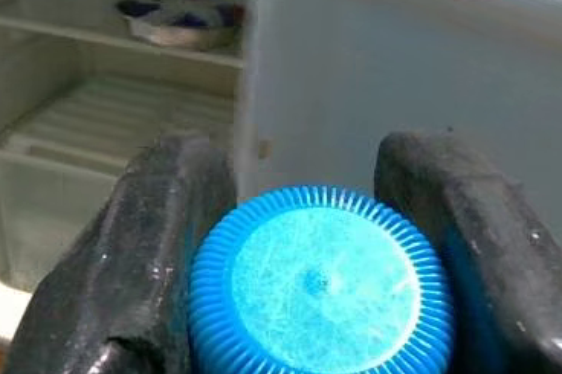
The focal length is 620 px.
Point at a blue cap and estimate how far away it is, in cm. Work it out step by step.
Position in the image: (319, 321)
Opposite edges: (191, 333), (452, 333)
Span in pixels = 452 − 191 = 261 px
Physical span ≈ 2.9 cm
Depth = focal length × physical span / span in pixels = 620 × 2.9 / 261 = 6.9 cm
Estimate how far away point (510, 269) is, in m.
0.063
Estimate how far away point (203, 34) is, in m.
0.672
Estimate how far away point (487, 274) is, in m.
0.064
